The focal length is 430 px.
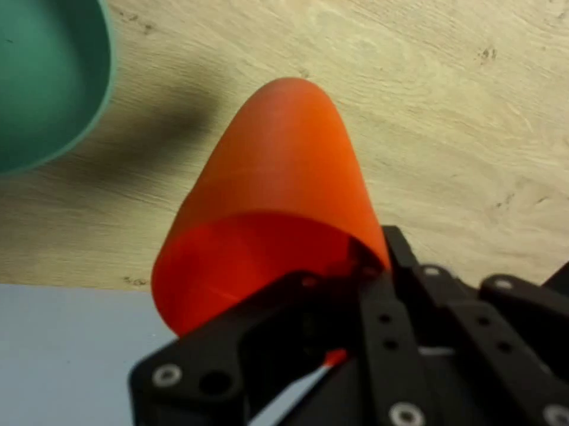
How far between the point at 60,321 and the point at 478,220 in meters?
0.50

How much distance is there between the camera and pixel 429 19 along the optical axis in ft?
1.14

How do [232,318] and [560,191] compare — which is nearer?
[232,318]

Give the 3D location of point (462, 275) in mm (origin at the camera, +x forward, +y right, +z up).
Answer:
(652, 268, -94)

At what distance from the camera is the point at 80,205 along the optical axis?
0.34 metres

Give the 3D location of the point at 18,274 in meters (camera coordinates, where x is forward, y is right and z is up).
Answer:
(0.366, -0.223, -0.052)

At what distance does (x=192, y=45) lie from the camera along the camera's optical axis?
296mm

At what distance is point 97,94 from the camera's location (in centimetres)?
23.6

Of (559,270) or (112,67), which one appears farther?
(559,270)

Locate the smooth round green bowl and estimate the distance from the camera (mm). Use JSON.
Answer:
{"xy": [0, 100], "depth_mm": 261}

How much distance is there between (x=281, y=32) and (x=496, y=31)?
0.662 feet

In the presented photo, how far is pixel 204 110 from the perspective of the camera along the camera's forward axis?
330 mm

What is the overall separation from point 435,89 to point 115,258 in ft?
1.08

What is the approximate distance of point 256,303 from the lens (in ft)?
0.36

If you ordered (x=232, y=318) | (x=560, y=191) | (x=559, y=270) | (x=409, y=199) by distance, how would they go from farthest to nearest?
(x=559, y=270) → (x=560, y=191) → (x=409, y=199) → (x=232, y=318)

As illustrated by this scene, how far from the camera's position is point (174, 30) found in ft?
0.94

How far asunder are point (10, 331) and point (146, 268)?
122 millimetres

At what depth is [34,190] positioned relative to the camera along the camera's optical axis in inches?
12.72
